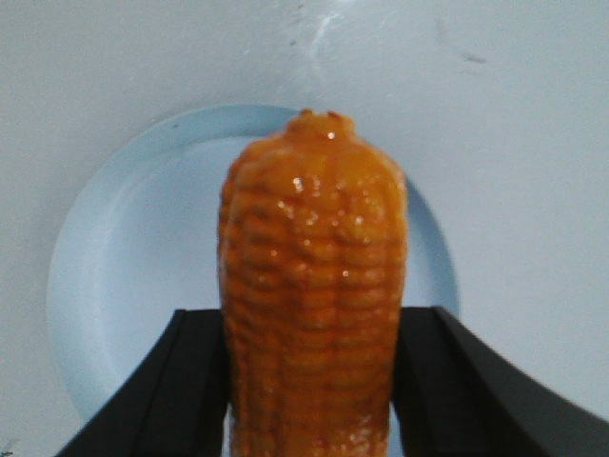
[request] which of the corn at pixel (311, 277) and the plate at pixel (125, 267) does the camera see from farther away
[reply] The plate is deeper.
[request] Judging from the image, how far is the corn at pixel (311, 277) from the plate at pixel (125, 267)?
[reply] Best guess: 167 millimetres.
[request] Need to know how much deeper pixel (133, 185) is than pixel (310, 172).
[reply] 141 millimetres.
